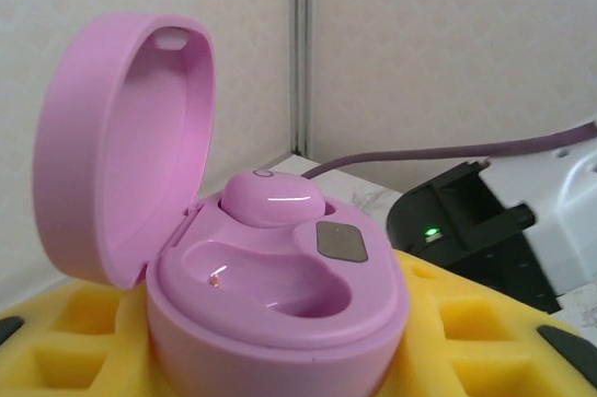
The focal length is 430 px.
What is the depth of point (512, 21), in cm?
64.2
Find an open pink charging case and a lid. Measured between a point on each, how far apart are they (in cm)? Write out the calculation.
Open pink charging case: pixel (277, 299), depth ~ 6.5 cm
Lid: pixel (125, 147), depth ~ 7.1 cm
Offset in the image plane ~ 3.4 cm
Depth offset = 7.1 - 6.5 = 0.6 cm
Straight-line distance = sqrt(offset in the image plane**2 + depth offset**2) = sqrt(3.4**2 + 0.6**2) = 3.5 cm
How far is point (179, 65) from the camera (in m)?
0.087
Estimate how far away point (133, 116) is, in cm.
7.2
